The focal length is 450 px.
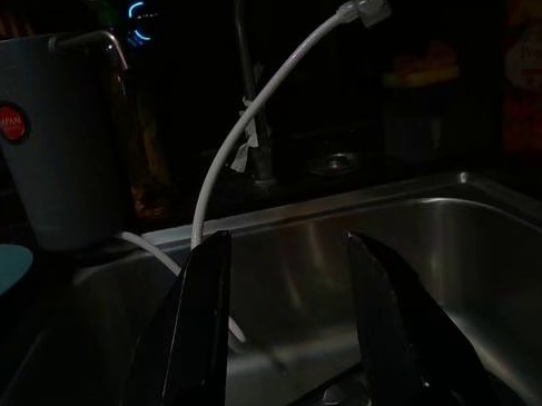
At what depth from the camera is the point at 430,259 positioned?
0.584 meters

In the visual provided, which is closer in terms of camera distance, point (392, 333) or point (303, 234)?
point (392, 333)

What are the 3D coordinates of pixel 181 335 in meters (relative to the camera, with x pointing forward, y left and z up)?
(0.071, 0.014, -0.021)

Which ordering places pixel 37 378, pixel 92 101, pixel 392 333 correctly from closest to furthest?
pixel 392 333
pixel 37 378
pixel 92 101

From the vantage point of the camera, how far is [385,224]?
573mm

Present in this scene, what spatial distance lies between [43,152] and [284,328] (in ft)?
1.189

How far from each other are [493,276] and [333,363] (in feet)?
0.719

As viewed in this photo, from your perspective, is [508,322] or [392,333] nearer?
[392,333]

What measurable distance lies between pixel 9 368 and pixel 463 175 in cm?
54.2

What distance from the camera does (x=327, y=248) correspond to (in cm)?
57.3

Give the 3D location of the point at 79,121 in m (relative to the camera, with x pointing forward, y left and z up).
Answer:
(0.476, 0.209, 0.089)

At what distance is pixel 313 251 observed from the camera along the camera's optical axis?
0.572 meters

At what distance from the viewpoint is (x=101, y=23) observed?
52.0 centimetres

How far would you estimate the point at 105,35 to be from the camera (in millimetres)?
401

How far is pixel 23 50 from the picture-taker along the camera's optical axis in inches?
16.98

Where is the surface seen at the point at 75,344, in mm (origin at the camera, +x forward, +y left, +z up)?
(459, 202, -145)

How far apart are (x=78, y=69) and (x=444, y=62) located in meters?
0.443

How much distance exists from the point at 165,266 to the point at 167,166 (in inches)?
5.20

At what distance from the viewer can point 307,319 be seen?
1.951 feet

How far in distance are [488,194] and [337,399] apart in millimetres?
302

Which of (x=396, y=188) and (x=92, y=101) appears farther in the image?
(x=396, y=188)

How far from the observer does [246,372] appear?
57.5 cm

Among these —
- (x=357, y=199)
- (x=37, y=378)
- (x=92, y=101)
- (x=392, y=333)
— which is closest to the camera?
(x=392, y=333)
